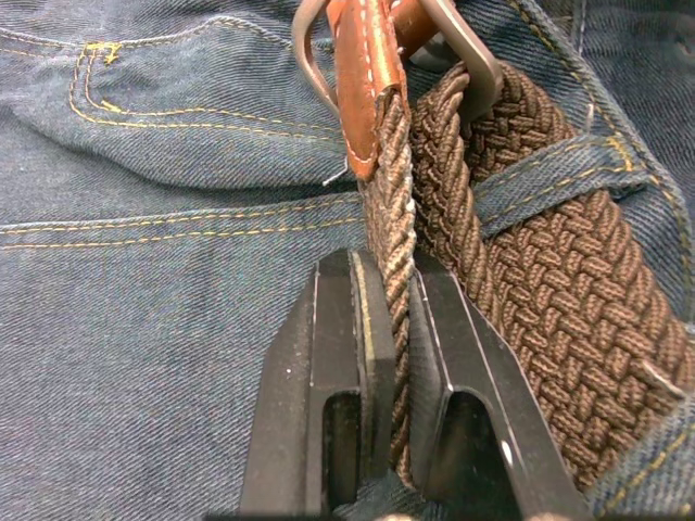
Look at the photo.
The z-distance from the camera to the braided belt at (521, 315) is 8 cm.
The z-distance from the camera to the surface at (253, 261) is 12 cm.
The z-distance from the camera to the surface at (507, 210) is 9 cm.
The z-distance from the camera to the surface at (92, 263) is 14 cm.
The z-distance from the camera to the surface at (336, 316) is 7 cm.
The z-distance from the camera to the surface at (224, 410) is 11 cm.
